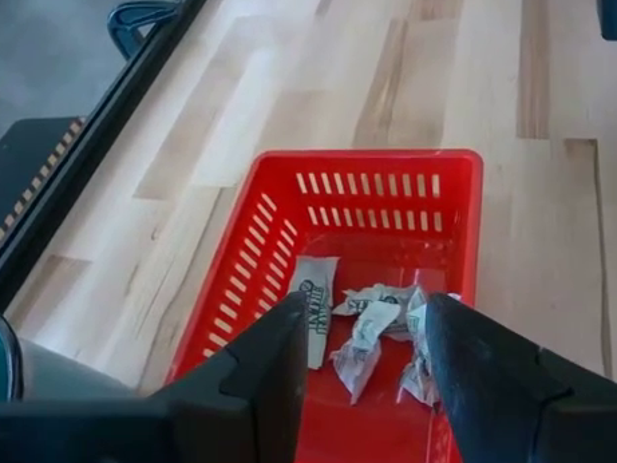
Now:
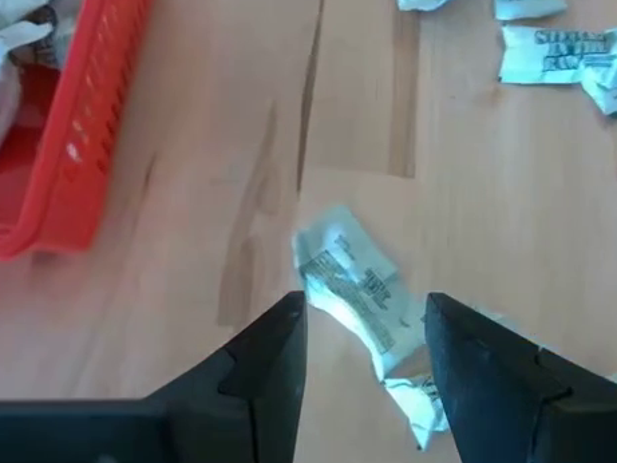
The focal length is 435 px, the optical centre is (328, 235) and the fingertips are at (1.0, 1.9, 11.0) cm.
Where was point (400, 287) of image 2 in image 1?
out of view
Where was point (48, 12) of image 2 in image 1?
[396, 297]
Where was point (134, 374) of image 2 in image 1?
out of view
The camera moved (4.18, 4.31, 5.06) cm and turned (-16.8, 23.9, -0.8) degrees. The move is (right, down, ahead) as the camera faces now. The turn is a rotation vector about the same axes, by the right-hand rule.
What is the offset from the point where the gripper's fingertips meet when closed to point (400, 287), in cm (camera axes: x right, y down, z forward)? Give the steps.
Match in image 1: out of view, so can't triangulate
Depth by eye ≈ 15.7 cm
Right of the camera = (x - centre x) · depth / focal length = (400 - 328) · 15.7 / 435 = 2.6 cm
Down from the camera = (y - centre y) · depth / focal length = (287 - 235) · 15.7 / 435 = 1.9 cm
Offset = (right, down, depth) - fingertips = (2.6, 1.9, 15.7) - (1.0, 1.9, 11.0) = (1.6, 0.0, 4.7) cm
Would the fingertips close on that exact spot? no
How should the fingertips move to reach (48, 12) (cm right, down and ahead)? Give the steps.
Match in image 1: (396, 297)
Lens distortion: small
With the camera's turn undone = (396, 297) rotated by (16.8, -23.9, 0.8) degrees = (210, 166)
Disparity in x = 210 - 48 = 162 px
Pixels from centre = 210 - 328 = -118 px
Depth = (focal length · move right - pixels from centre · move ahead) / disparity = (435 · 4.18 - (-118) · 5.06) / 162 = (1818.3 - (-597.08)) / 162 = 2415.38 / 162 = 14.9 cm
Right of the camera ≈ -9.7 cm
Down from the camera ≈ -7.8 cm
Offset = (right, down, depth) - fingertips = (-9.7, -7.8, 14.9) - (1.0, 1.9, 11.0) = (-10.7, -9.7, 3.9) cm
Would the fingertips close on that exact spot? no
